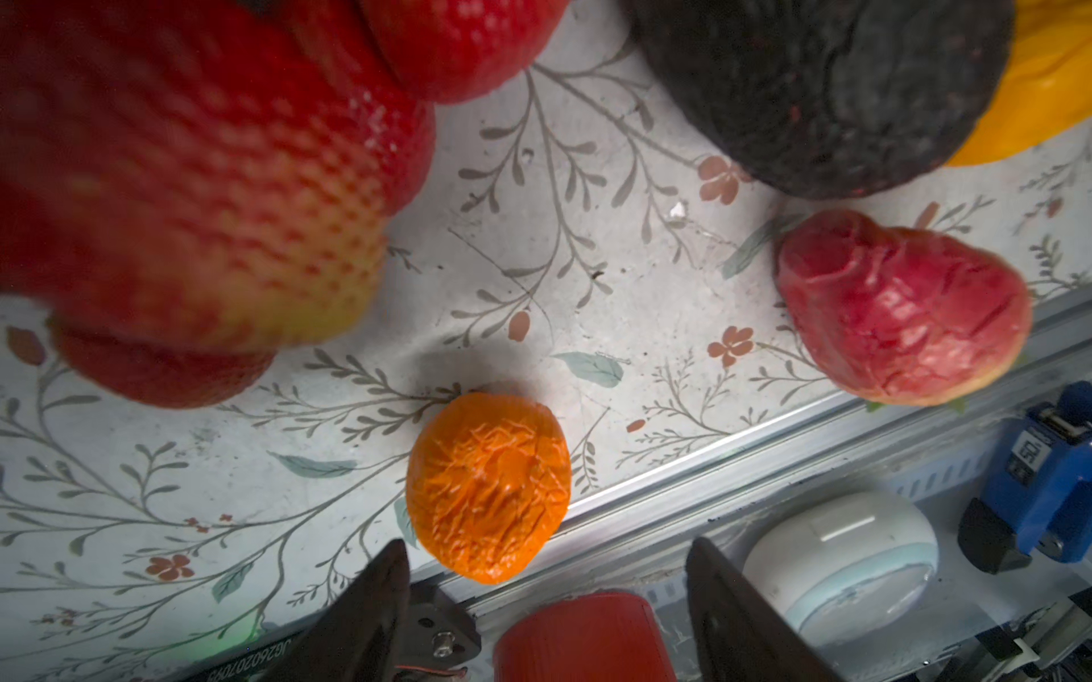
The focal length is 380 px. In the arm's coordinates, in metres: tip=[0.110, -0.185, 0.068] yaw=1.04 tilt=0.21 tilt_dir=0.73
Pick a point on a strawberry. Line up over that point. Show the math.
Strawberry: at (248, 202)
Going straight down, the gripper lands at: (528, 488)
Offset right in the picture: about -0.030 m
Offset up in the picture: about 0.083 m
Picture right, in the arm's axes = (cos(yaw), sin(yaw)) = (cos(1.04), sin(1.04)) = (0.506, 0.862)
Picture up, in the arm's axes = (-sin(yaw), cos(yaw)) = (-0.862, 0.506)
Move = offset right * picture right + offset up * picture up = -0.030 * (0.506, 0.862) + 0.083 * (-0.862, 0.506) = (-0.087, 0.016) m
Target = tip + move = (0.110, -0.185) + (-0.087, 0.016) = (0.023, -0.169) m
Distance to move = sqrt((-0.087)^2 + 0.016^2) = 0.088 m
Lined up before moving (within 0.02 m)? 0.088 >= 0.02, so no
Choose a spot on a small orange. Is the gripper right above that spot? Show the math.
Small orange: at (491, 472)
Going straight down, the gripper lands at: (528, 488)
Offset right in the picture: about -0.010 m
Offset up in the picture: about 0.003 m
Picture right, in the arm's axes = (cos(yaw), sin(yaw)) = (cos(1.04), sin(1.04)) = (0.506, 0.862)
Picture up, in the arm's axes = (-sin(yaw), cos(yaw)) = (-0.862, 0.506)
Move = offset right * picture right + offset up * picture up = -0.010 * (0.506, 0.862) + 0.003 * (-0.862, 0.506) = (-0.008, -0.007) m
Target = tip + move = (0.110, -0.185) + (-0.008, -0.007) = (0.102, -0.192) m
Distance to move = sqrt((-0.008)^2 + (-0.007)^2) = 0.011 m
Lined up (within 0.02 m)? 0.011 < 0.02, so yes
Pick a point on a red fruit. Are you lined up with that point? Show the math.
Red fruit: at (908, 306)
Going straight down, the gripper lands at: (528, 488)
Offset right in the picture: about 0.101 m
Offset up in the picture: about 0.048 m
Picture right, in the arm's axes = (cos(yaw), sin(yaw)) = (cos(1.04), sin(1.04)) = (0.506, 0.862)
Picture up, in the arm's axes = (-sin(yaw), cos(yaw)) = (-0.862, 0.506)
Move = offset right * picture right + offset up * picture up = 0.101 * (0.506, 0.862) + 0.048 * (-0.862, 0.506) = (0.010, 0.111) m
Target = tip + move = (0.110, -0.185) + (0.010, 0.111) = (0.120, -0.074) m
Distance to move = sqrt(0.010^2 + 0.111^2) = 0.111 m
Lined up (within 0.02 m)? 0.111 >= 0.02, so no
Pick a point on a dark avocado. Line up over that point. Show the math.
Dark avocado: at (839, 95)
Going straight down, the gripper lands at: (528, 488)
Offset right in the picture: about 0.053 m
Offset up in the picture: about 0.091 m
Picture right, in the arm's axes = (cos(yaw), sin(yaw)) = (cos(1.04), sin(1.04)) = (0.506, 0.862)
Picture up, in the arm's axes = (-sin(yaw), cos(yaw)) = (-0.862, 0.506)
Move = offset right * picture right + offset up * picture up = 0.053 * (0.506, 0.862) + 0.091 * (-0.862, 0.506) = (-0.052, 0.092) m
Target = tip + move = (0.110, -0.185) + (-0.052, 0.092) = (0.058, -0.093) m
Distance to move = sqrt((-0.052)^2 + 0.092^2) = 0.106 m
Lined up before moving (within 0.02 m)? 0.106 >= 0.02, so no
